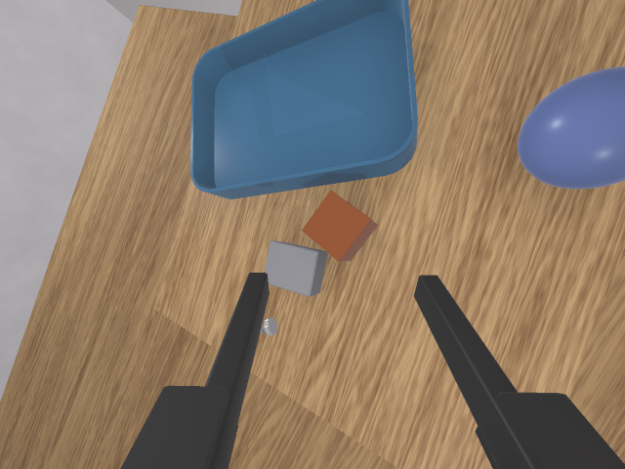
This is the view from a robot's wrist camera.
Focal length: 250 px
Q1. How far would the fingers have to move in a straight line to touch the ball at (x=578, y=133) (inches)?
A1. 5.2 in in a straight line.

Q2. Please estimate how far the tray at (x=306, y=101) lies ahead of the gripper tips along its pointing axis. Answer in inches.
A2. Around 5.4 in to go.

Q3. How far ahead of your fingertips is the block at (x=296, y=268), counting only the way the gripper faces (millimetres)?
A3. 38 mm.

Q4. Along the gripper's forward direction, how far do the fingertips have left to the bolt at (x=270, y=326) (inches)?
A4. 1.2 in from the fingertips.

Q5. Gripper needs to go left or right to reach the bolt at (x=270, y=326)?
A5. Should be left.

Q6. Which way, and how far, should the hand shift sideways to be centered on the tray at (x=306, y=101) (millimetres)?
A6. Close to 25 mm left.

